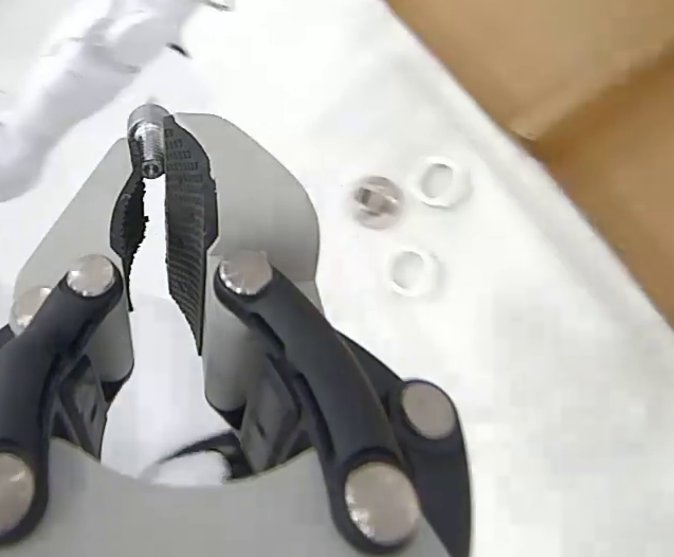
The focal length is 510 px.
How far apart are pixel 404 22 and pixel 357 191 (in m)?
0.190

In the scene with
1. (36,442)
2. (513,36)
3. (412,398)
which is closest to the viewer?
(36,442)

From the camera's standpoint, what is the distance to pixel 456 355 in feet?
1.703

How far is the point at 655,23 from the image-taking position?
18.33 inches

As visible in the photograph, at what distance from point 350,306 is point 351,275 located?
3.2 centimetres

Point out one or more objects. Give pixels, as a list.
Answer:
- little metal bolt [144, 138]

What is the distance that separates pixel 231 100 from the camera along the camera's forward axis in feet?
2.379

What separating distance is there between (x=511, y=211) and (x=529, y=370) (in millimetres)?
134

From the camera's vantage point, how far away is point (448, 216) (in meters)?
0.537

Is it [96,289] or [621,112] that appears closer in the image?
[96,289]

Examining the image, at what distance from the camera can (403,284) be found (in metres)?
0.552

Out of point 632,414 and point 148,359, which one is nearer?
point 632,414

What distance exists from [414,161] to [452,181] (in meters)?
0.046

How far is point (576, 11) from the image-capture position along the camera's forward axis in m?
0.497

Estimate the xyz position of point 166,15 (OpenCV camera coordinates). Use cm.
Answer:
(-18.8, -28.7, 49.9)

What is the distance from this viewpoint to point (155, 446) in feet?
1.753

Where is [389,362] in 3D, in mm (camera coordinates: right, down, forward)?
(41, 80, 550)

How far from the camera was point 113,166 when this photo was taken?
108 millimetres
